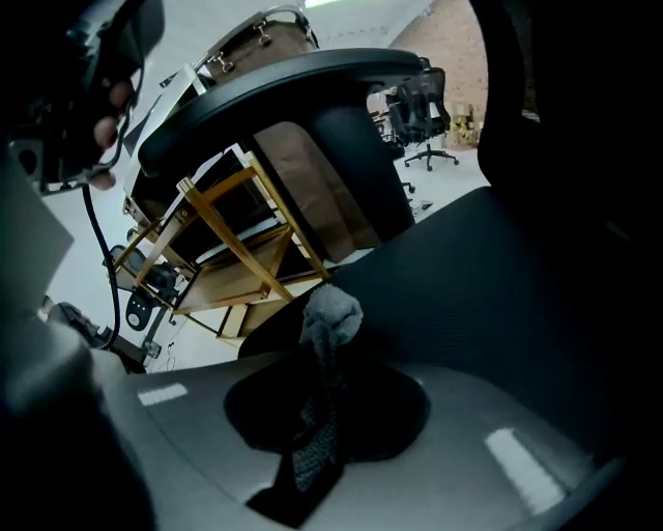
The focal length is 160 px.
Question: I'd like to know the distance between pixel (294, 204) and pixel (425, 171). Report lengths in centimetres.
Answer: 183 cm.

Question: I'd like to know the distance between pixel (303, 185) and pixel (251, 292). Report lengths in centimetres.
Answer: 37 cm.

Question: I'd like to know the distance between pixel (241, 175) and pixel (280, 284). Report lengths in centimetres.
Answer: 29 cm.

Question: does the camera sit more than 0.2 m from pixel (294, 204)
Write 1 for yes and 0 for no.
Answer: 1

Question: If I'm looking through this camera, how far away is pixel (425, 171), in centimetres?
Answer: 153 cm.

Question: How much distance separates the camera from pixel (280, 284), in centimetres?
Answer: 36 cm.

